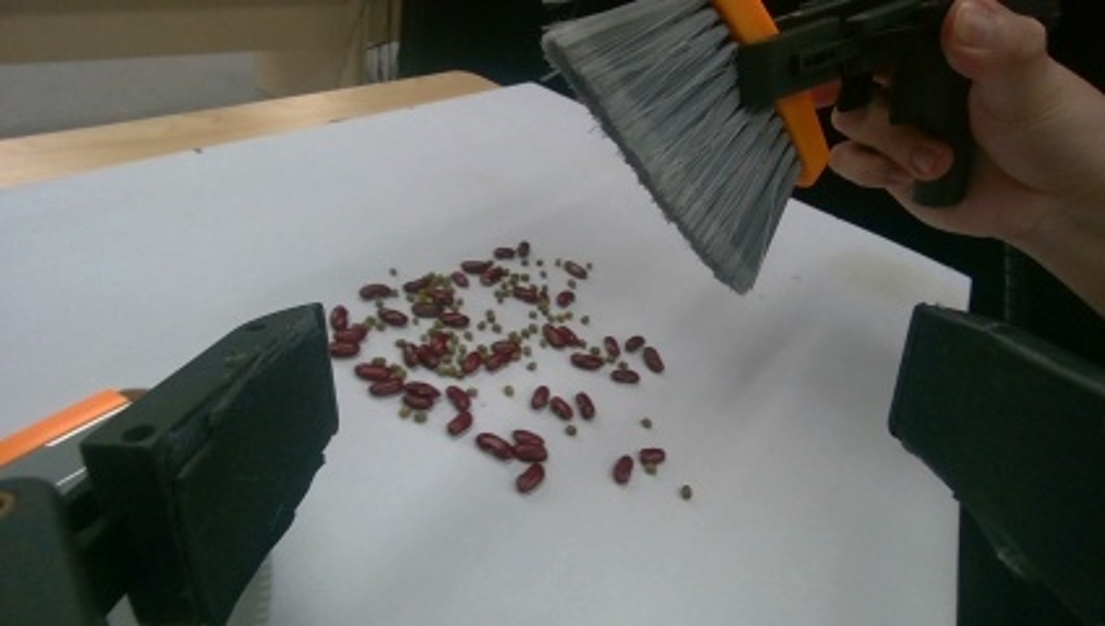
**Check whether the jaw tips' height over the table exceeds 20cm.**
No.

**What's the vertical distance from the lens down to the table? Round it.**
About 20cm.

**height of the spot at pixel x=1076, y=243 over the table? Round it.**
About 12cm.

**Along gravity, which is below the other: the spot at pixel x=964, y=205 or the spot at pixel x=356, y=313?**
The spot at pixel x=356, y=313.

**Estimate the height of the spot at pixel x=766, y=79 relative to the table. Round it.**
About 16cm.

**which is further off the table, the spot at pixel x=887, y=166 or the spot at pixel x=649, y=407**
The spot at pixel x=887, y=166.

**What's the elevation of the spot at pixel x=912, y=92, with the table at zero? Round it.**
About 16cm.

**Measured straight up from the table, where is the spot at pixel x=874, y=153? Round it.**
About 13cm.

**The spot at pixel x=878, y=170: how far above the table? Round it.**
About 12cm.

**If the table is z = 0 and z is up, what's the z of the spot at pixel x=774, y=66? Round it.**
About 16cm.

